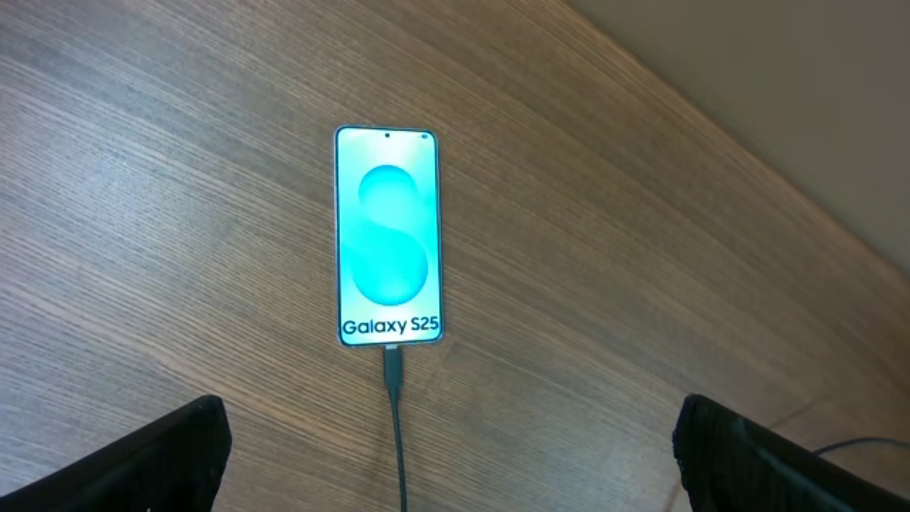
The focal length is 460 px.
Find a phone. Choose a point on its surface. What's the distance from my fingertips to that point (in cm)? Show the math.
Where the fingertips would meet: at (451, 420), depth ≈ 9.5 cm
Phone: at (387, 157), depth ≈ 32.0 cm
Ahead = object depth - fingertip depth = 32.0 - 9.5 = 22.5 cm
Right of the fingertips ≈ -4.7 cm
Down from the fingertips ≈ -10.3 cm
Distance = √(ahead² + right² + down²) = √(22.5² + (-4.7)² + (-10.3)²) = 25.2 cm
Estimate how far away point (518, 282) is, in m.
0.349
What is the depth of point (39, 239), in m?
0.261
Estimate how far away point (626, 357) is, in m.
0.374
